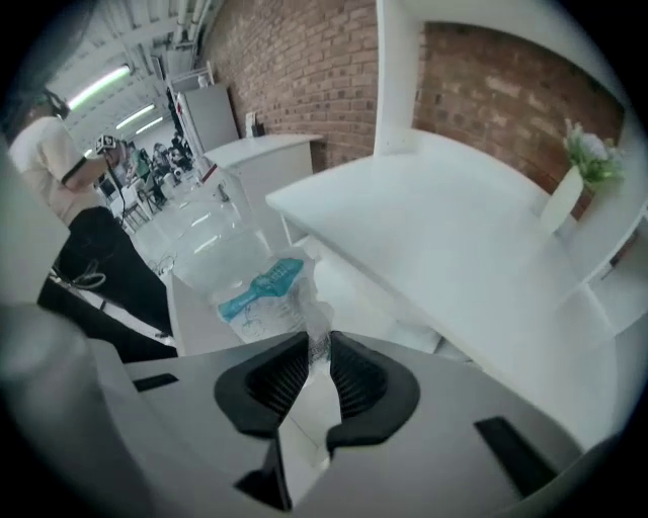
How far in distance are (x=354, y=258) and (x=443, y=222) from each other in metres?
0.171

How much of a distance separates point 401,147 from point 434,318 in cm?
57.8

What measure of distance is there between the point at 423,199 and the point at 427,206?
23 mm

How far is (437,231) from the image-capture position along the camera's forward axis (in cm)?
19.4

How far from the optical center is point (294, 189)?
27.5 centimetres

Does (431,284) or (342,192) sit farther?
(342,192)

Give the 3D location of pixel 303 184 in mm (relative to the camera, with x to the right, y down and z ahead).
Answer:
(-37, -141, 286)

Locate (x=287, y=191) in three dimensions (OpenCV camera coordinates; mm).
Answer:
(-65, -120, 271)

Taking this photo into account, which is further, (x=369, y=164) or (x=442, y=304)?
(x=369, y=164)

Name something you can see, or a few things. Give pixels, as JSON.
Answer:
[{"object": "open white drawer", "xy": [354, 295]}]

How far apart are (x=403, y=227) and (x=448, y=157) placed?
47.2 centimetres

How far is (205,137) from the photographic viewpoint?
50.45 inches

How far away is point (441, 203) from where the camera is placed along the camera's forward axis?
0.776ft

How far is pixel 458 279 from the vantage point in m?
0.145

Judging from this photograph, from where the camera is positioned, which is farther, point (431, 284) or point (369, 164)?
point (369, 164)

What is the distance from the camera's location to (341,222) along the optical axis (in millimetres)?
214

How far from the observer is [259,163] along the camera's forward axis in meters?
0.679

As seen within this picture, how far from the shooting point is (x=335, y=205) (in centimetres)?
23.9
